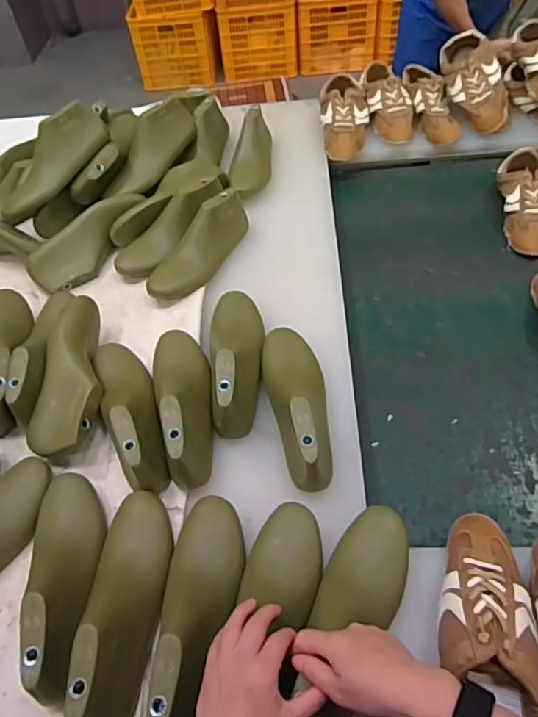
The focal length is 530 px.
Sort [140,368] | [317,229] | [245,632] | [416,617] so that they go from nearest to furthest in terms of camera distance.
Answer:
1. [245,632]
2. [416,617]
3. [140,368]
4. [317,229]

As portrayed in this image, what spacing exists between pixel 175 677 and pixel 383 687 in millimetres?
194

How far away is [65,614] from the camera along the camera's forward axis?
0.562m

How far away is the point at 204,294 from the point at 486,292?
0.487 meters

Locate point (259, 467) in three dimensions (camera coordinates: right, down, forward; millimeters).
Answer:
(-13, 146, 711)

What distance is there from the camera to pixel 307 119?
1.240 metres

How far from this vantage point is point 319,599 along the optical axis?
565mm

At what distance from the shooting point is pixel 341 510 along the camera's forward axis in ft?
2.159

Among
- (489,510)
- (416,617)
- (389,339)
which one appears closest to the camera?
(416,617)

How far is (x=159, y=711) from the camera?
48.0cm

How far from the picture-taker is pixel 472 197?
107.8 cm

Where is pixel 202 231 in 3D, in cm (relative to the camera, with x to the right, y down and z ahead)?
(-11.6, -22.1, 92.7)

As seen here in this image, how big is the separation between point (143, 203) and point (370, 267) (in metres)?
0.432

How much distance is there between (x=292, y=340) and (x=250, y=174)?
45.3 cm

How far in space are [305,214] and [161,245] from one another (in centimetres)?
28.0

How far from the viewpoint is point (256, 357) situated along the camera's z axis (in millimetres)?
792

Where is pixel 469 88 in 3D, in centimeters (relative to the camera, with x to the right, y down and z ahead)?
(42.1, -56.9, 113.1)

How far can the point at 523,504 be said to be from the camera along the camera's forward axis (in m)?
0.698

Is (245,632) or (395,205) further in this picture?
(395,205)

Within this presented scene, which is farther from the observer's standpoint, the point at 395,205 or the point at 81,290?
the point at 395,205

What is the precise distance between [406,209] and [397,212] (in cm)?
2.2

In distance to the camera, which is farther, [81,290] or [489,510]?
[81,290]

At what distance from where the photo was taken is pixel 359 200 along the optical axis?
110.4cm
